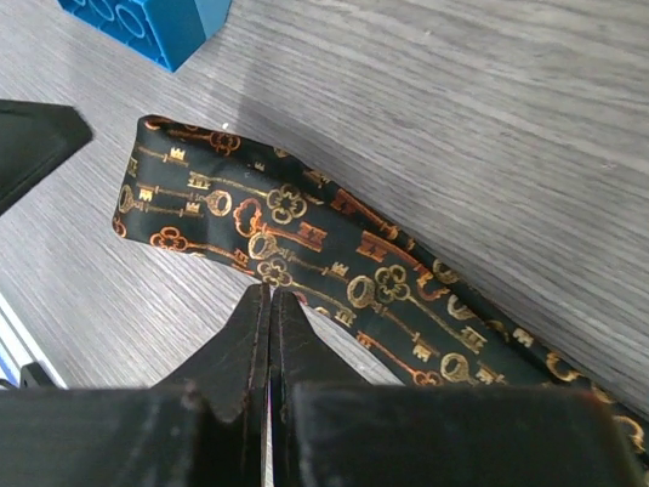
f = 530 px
Looking at this photo, what's the depth of pixel (79, 415) (cm)? Tell me briefly.
=> About 3.2 cm.
Kindly provide the distance between pixel (512, 60) and pixel (642, 426). Give it in cm. Tell me briefly.
=> Looks like 9.2 cm.
distance from camera to pixel (512, 60) (cm)? Answer in a sentence.
=> I'd say 13.5 cm.
Tell me the distance from the viewpoint to pixel (517, 287). Give it in cm. Tell me briefly.
=> 14.5 cm from the camera.
Taking depth into account, what's the distance between pixel (485, 188) and pixel (398, 109) (cm)? Tell me briefly.
=> Best guess: 3.5 cm.
How far does pixel (398, 109) lie from the point of view of this shot (cm)? Tell me briefly.
=> Close to 15.7 cm.
Which has the larger depth value, pixel (593, 460) or pixel (485, 188)? Answer in a sentence.
=> That's pixel (485, 188).
